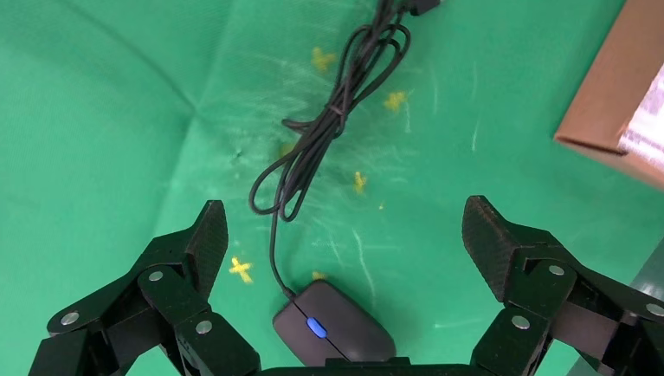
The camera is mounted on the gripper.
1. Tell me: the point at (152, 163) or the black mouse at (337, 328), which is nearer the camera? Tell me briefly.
The point at (152, 163), it seems.
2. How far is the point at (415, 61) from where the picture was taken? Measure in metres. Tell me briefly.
Roughly 0.246 metres.
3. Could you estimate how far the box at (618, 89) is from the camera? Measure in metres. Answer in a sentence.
It's roughly 0.254 metres from the lens.
